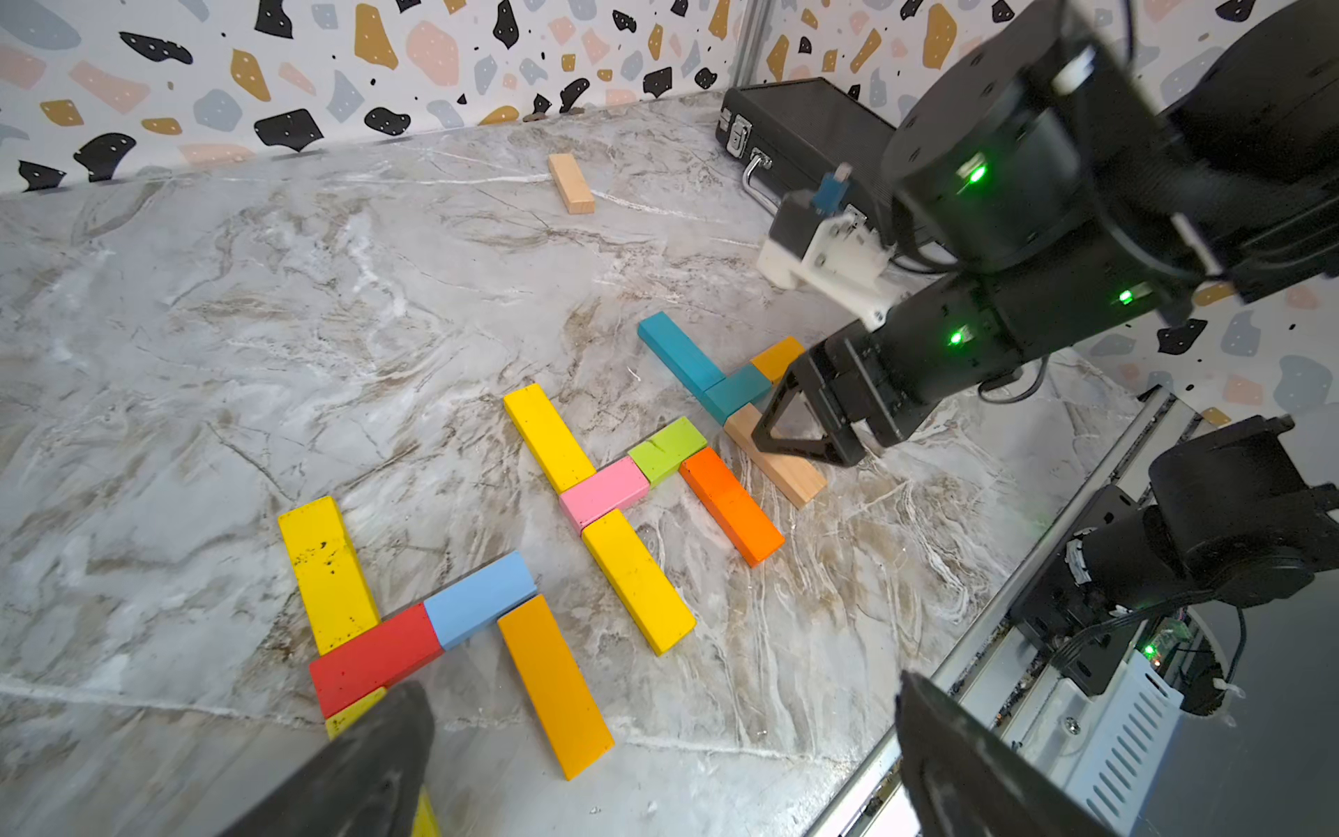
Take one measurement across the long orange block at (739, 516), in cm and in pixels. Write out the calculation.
Real size ~ 8.7 cm
Edge pixels: (692, 457), (769, 554)
Size in the image = sqrt((769 - 692)**2 + (554 - 457)**2) = 124 px
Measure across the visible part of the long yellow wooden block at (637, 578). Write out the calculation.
Real size ~ 8.8 cm
Edge pixels: (598, 520), (678, 640)
Size in the image = sqrt((678 - 598)**2 + (640 - 520)**2) = 144 px
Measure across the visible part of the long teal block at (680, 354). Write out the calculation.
Real size ~ 8.6 cm
Edge pixels: (647, 318), (711, 387)
Size in the image = sqrt((711 - 647)**2 + (387 - 318)**2) = 94 px
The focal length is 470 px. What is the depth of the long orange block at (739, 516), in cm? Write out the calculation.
Distance from the camera = focal length * real size / size in the image = 470 * 8.7 / 124 = 33.0 cm
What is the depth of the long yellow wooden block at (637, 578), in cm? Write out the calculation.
Distance from the camera = focal length * real size / size in the image = 470 * 8.8 / 144 = 28.7 cm
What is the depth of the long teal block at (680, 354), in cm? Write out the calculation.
Distance from the camera = focal length * real size / size in the image = 470 * 8.6 / 94 = 43.0 cm
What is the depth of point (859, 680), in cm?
31.3
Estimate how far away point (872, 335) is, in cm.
26.4
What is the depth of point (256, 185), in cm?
45.0
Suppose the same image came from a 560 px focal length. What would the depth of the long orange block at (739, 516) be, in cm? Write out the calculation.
Distance from the camera = focal length * real size / size in the image = 560 * 8.7 / 124 = 39.3 cm
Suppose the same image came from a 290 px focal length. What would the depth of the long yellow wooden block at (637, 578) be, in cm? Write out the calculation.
Distance from the camera = focal length * real size / size in the image = 290 * 8.8 / 144 = 17.7 cm
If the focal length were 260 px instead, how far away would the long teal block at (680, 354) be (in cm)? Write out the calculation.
Distance from the camera = focal length * real size / size in the image = 260 * 8.6 / 94 = 23.8 cm
